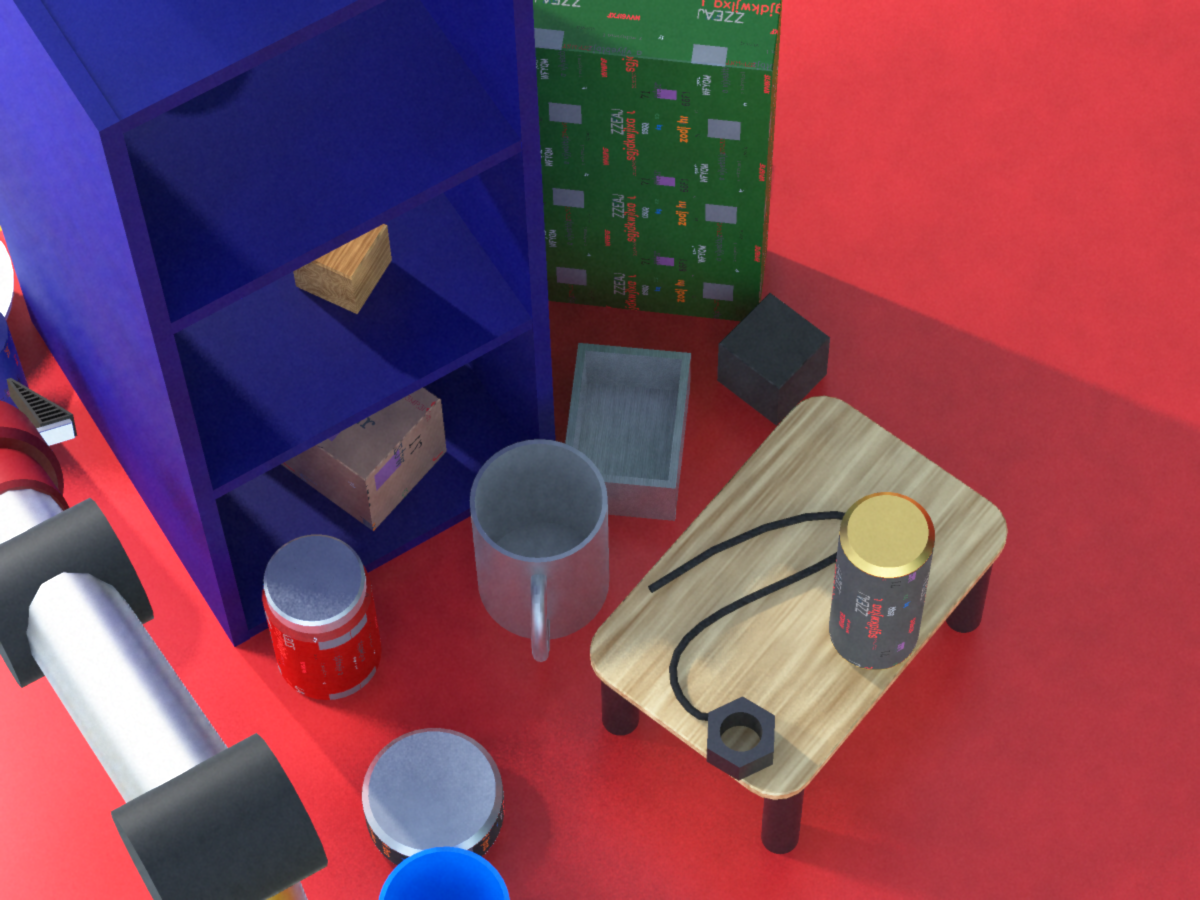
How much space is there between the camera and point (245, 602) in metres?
2.113

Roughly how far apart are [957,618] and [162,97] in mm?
710

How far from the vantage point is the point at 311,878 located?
203.9 centimetres

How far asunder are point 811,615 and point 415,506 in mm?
292

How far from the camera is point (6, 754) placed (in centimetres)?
207.9

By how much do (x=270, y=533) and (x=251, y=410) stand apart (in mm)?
194

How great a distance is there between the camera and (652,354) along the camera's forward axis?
84.75 inches

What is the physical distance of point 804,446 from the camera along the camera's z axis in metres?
2.043

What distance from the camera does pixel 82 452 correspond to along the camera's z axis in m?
2.176

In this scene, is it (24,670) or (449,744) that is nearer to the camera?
(24,670)

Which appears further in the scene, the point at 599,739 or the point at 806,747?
the point at 599,739

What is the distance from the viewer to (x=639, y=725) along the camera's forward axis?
2083mm

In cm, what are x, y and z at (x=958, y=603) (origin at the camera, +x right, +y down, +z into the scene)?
(21.3, 9.1, 199.9)

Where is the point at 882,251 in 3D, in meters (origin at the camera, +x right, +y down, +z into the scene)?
(0.188, -0.132, 2.239)

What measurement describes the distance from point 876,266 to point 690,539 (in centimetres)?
30.8

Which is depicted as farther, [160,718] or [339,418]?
[339,418]

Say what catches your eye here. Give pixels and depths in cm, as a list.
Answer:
- can [880, 580]: 186.2 cm
- tray [632, 424]: 217.7 cm

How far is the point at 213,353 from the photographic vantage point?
1975 mm
